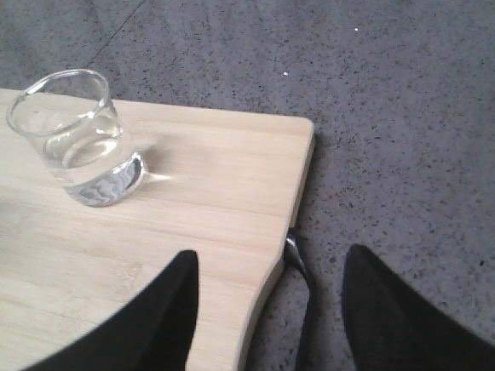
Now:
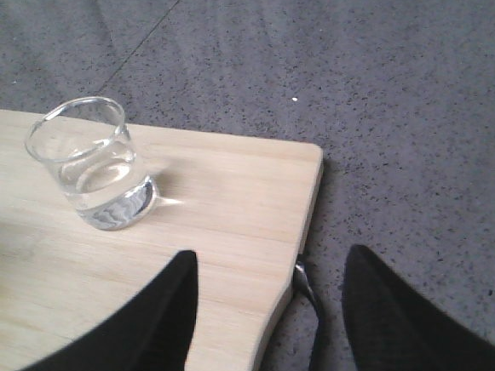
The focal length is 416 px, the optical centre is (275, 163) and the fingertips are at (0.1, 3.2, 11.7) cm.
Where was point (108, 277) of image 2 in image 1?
[97, 253]
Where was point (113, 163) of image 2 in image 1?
[100, 139]
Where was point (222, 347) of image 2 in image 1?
[214, 320]
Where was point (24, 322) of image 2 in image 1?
[12, 299]
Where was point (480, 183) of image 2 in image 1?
[473, 155]
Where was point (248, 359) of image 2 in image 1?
[239, 332]
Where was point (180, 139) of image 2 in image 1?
[168, 114]
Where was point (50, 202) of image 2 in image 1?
[36, 179]
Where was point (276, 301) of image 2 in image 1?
[267, 274]
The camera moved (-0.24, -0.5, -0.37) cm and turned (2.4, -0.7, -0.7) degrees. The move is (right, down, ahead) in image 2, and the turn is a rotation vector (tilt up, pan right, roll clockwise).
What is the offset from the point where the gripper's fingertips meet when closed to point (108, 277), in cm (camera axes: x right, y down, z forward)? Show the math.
In image 1: (97, 253)
Lens distortion: small
Corrected for the turn = (97, 253) rotated by (-2.4, 0.7, 0.7) degrees = (100, 269)
Shift in x = 100 − 108 = -8 px, too small to triangulate
Depth by eye ≈ 21.4 cm
Right of the camera = (x − centre x) × depth ÷ focal length = (108 − 275) × 21.4 ÷ 416 = -8.6 cm
Down from the camera = (y − centre y) × depth ÷ focal length = (277 − 163) × 21.4 ÷ 416 = 5.9 cm
From the fingertips = (right, down, depth) − fingertips = (-8.6, 5.9, 21.4) − (0.1, 3.2, 11.7) = (-8.7, 2.7, 9.7) cm
Between the fingers? no
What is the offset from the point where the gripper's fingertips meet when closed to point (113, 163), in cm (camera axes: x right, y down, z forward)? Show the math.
In image 1: (100, 139)
Lens distortion: small
Corrected for the turn = (100, 139) rotated by (-2.4, 0.7, 0.7) degrees = (106, 154)
Shift in y = 154 − 163 = -9 px, too small to triangulate
Depth by eye ≈ 21.3 cm
Right of the camera = (x − centre x) × depth ÷ focal length = (113 − 275) × 21.3 ÷ 416 = -8.3 cm
Down from the camera = (y − centre y) × depth ÷ focal length = (163 − 163) × 21.3 ÷ 416 = 0.0 cm
From the fingertips = (right, down, depth) − fingertips = (-8.3, 0.0, 21.3) − (0.1, 3.2, 11.7) = (-8.4, -3.2, 9.6) cm
Between the fingers? no
